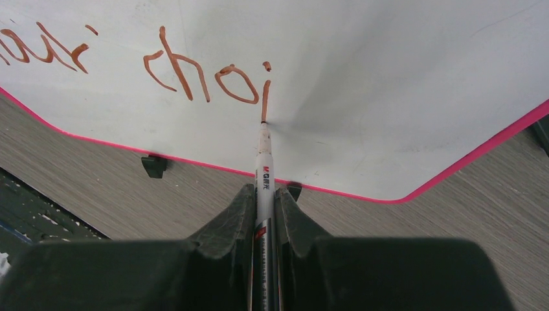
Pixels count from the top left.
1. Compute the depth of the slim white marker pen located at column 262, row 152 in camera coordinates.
It's about 15.2 cm away.
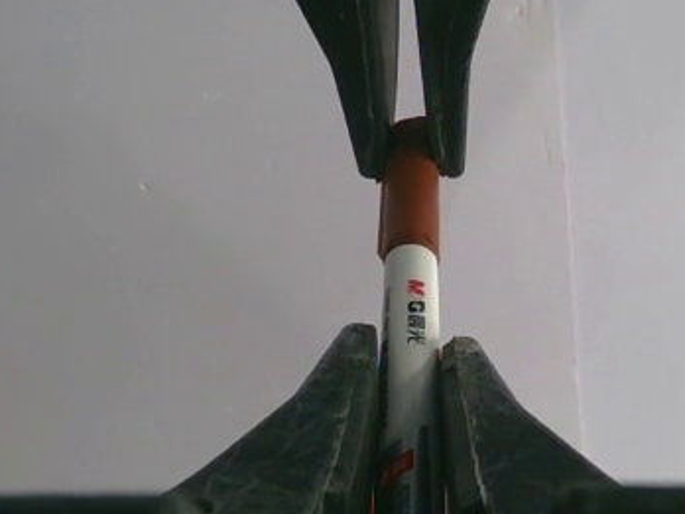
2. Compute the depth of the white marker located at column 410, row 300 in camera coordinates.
It's about 14.4 cm away.
